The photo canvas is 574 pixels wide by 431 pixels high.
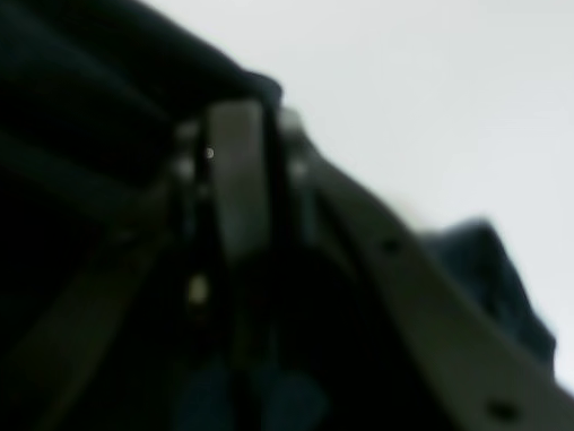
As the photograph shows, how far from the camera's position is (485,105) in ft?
0.711

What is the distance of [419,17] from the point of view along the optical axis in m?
0.213

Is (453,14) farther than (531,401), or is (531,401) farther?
(453,14)

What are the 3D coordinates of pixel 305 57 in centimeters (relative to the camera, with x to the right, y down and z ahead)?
(0.6, -5.1, 20.0)

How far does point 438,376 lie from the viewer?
64 millimetres

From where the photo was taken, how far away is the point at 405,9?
21.1 cm

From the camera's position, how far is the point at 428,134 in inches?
8.27

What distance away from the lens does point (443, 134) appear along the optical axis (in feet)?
0.694

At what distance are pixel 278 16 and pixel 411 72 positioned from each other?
4.9 cm

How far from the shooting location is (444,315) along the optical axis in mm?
73

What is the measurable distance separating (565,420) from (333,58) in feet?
0.527

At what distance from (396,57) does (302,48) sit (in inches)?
1.30

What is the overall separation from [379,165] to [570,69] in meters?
0.085

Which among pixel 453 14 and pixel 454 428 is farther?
pixel 453 14

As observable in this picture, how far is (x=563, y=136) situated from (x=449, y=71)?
49 mm

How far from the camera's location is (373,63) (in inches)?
8.12

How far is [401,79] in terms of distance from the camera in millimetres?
209

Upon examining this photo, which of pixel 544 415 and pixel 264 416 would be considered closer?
pixel 544 415

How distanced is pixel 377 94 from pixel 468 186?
0.044 meters

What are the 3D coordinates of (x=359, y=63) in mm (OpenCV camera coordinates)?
(24, -50, 205)

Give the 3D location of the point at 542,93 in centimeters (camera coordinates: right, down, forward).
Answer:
(9.1, -4.4, 22.4)
